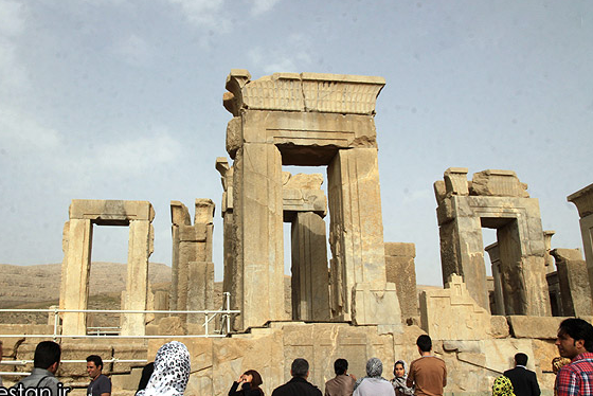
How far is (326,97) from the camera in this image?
9548mm

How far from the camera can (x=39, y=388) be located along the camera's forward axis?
375 centimetres

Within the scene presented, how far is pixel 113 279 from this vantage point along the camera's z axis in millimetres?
47579

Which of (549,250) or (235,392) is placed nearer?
(235,392)

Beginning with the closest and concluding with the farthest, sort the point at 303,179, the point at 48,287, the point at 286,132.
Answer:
the point at 286,132, the point at 303,179, the point at 48,287

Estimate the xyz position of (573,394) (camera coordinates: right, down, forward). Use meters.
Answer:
(1.56, 1.11, 3.34)

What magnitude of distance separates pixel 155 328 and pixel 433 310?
5868 millimetres

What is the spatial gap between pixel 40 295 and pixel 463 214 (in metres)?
33.8

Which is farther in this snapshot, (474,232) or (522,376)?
(474,232)

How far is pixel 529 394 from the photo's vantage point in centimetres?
560

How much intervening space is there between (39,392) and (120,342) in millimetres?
8648

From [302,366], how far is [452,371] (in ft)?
14.7

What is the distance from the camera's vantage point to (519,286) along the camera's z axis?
16.1m

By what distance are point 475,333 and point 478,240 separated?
285 inches

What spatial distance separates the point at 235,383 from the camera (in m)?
5.39

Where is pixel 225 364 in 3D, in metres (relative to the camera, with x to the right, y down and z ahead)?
(-0.91, 2.12, 7.44)

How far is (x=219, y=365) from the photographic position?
7.40 meters

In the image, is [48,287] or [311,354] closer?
[311,354]

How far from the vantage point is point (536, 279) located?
16.0 m

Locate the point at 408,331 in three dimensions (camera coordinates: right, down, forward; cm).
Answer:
(159, 191, 840)

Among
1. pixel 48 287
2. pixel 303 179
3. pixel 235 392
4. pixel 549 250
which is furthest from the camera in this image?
pixel 48 287

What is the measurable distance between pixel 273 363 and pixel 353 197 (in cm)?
299

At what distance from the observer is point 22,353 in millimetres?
8339
